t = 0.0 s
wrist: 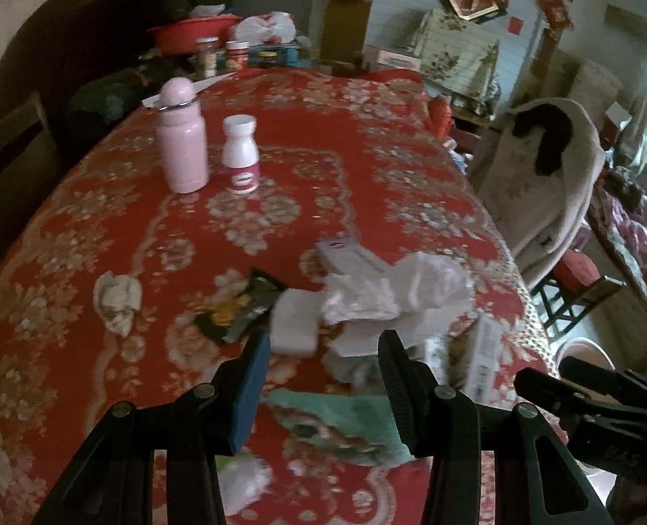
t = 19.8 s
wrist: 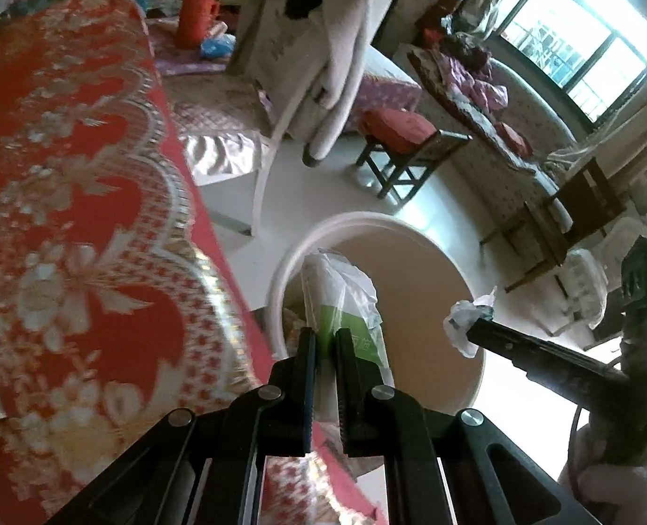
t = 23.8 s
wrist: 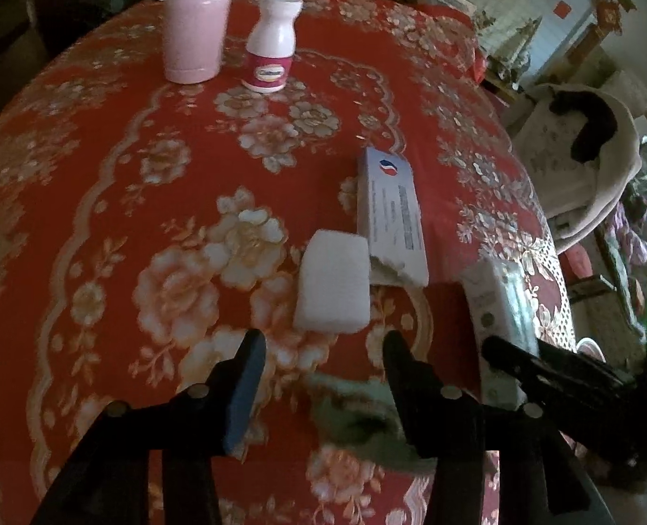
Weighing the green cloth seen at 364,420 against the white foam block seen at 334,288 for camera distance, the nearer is the green cloth.
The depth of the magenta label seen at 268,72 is ten inches.
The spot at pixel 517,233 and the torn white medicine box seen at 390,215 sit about eight inches from each other.
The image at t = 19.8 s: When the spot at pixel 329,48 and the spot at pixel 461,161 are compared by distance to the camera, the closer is the spot at pixel 329,48.
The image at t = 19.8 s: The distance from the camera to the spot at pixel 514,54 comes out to seventy-seven inches.
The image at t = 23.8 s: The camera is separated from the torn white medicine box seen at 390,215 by eight inches.
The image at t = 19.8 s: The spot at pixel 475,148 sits seventy inches from the camera.
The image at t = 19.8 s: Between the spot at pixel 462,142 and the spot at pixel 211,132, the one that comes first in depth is the spot at pixel 211,132.
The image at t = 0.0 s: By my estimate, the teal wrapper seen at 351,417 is seven inches from the camera.
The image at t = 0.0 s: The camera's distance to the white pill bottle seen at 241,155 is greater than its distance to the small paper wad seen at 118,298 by five inches.
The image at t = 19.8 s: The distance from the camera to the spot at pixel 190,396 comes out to six inches.
